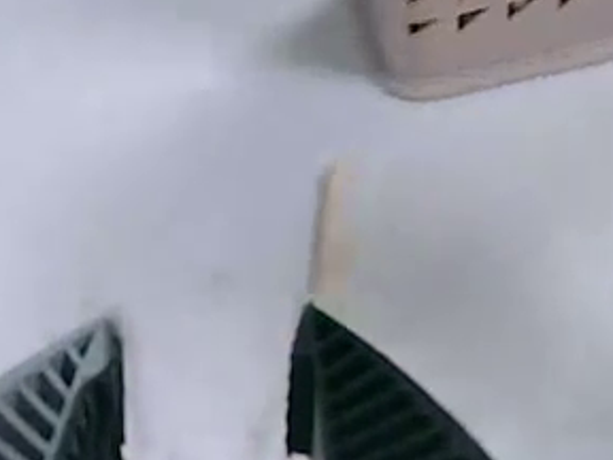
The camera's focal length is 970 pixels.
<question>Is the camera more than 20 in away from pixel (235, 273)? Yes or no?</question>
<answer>no</answer>
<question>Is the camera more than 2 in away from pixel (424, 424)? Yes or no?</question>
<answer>yes</answer>
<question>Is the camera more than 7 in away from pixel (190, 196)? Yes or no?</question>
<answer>yes</answer>
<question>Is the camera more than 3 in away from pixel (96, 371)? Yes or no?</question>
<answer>yes</answer>
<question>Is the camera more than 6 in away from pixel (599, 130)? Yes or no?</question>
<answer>yes</answer>
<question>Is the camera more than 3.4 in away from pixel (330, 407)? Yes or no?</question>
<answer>yes</answer>
